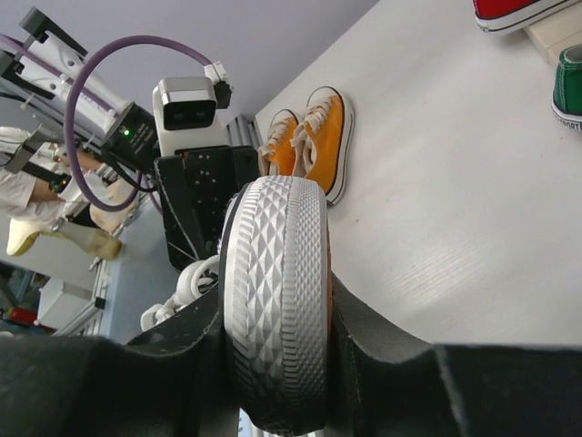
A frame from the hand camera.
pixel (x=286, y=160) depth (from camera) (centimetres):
56.7
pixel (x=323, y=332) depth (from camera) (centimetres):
8.5
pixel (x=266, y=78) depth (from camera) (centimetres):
85.8
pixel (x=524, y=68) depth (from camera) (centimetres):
43.2
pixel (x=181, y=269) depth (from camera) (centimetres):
31.6
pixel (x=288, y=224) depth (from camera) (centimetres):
9.4
